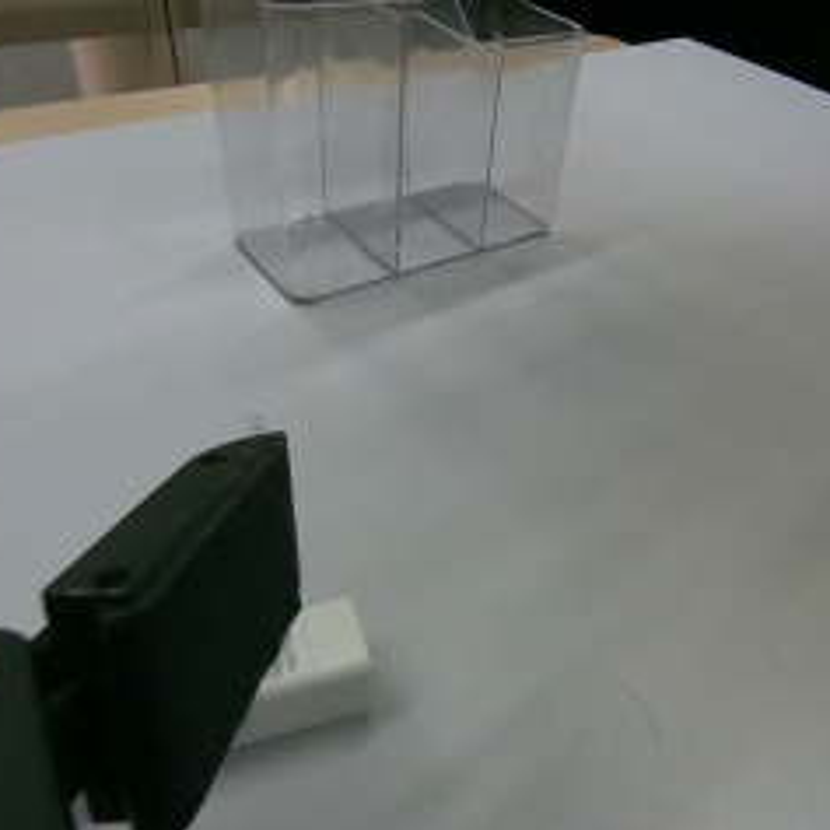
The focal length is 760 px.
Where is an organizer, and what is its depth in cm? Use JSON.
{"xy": [393, 99], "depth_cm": 25.0}
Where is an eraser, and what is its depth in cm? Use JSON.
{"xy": [316, 681], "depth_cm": 15.2}
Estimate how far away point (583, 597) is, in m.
0.198
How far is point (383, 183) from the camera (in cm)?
26.8
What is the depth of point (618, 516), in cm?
22.1
